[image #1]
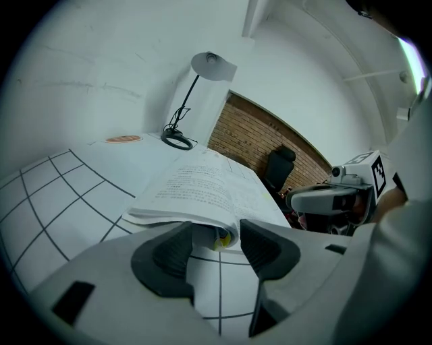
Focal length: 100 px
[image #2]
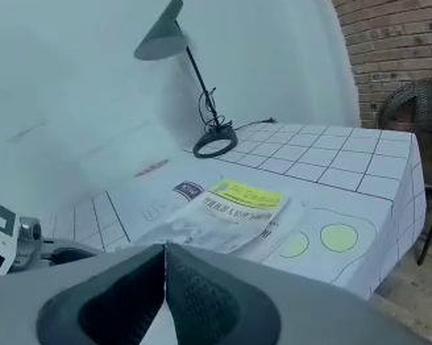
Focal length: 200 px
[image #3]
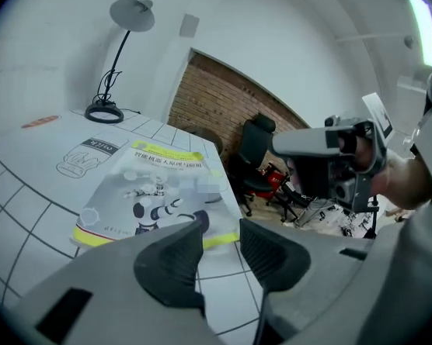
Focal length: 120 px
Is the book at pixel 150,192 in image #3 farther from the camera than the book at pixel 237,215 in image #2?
no
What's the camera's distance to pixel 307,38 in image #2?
approx. 0.98 meters
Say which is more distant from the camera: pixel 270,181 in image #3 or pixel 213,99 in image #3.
pixel 270,181 in image #3
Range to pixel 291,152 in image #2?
approx. 0.47 meters
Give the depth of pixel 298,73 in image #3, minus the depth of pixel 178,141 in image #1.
0.53 meters
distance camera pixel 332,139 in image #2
approx. 0.45 meters
